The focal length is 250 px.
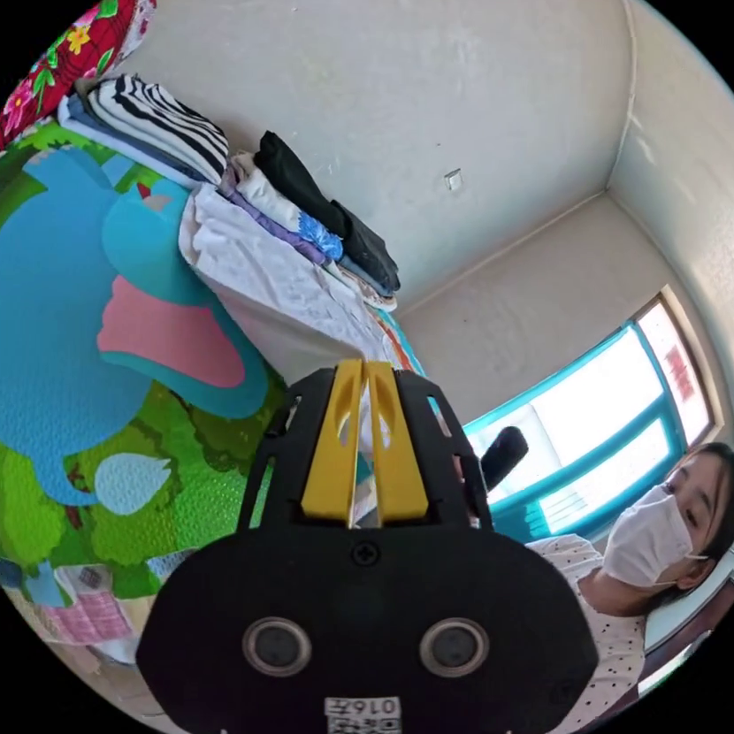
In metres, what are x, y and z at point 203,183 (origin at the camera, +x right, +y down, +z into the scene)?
(-0.340, -0.373, 0.363)

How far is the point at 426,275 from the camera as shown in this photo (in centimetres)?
184.7

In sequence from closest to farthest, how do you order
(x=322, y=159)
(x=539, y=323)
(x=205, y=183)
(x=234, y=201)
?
1. (x=205, y=183)
2. (x=234, y=201)
3. (x=322, y=159)
4. (x=539, y=323)

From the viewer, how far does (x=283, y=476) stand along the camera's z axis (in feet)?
0.226

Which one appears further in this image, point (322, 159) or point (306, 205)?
point (322, 159)

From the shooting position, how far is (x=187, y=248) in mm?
301

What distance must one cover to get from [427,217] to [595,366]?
2003mm

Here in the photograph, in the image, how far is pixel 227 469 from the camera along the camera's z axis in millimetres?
222

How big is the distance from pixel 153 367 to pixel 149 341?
1.20 inches

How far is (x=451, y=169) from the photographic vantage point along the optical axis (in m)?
0.982

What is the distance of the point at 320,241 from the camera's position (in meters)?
0.691

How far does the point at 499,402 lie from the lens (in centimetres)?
187.2

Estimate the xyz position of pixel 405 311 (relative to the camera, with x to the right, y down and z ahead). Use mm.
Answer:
(352, -504, 2232)

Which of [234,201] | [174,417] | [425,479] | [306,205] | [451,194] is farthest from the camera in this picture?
[451,194]

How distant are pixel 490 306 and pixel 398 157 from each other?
1.475 meters

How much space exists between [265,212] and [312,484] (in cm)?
69.0

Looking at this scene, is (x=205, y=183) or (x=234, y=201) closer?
(x=205, y=183)

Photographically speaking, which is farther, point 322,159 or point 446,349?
point 446,349

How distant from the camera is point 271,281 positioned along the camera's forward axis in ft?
1.557

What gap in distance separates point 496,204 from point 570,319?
3.748ft

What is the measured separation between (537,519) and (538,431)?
0.803 m

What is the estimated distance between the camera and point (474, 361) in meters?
1.966

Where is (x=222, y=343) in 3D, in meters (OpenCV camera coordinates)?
(-0.188, -0.029, 0.294)
